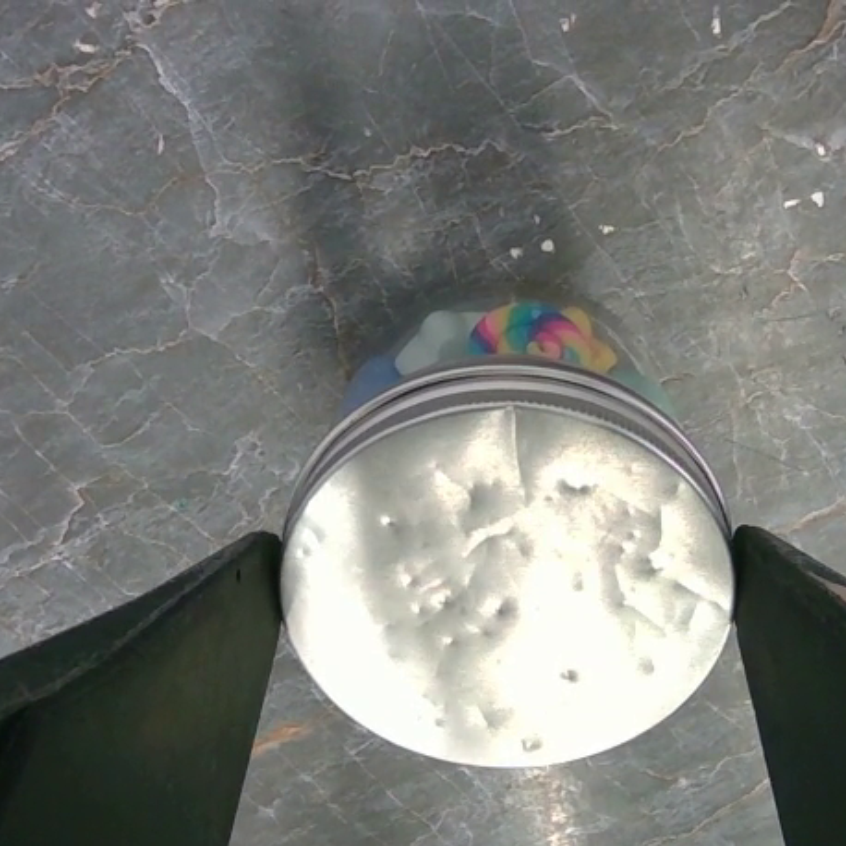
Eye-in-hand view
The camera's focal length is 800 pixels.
Is the gap between the fingertips and the round grey metal lid at [505, 599] smaller than 3 cm? Yes or no?
yes
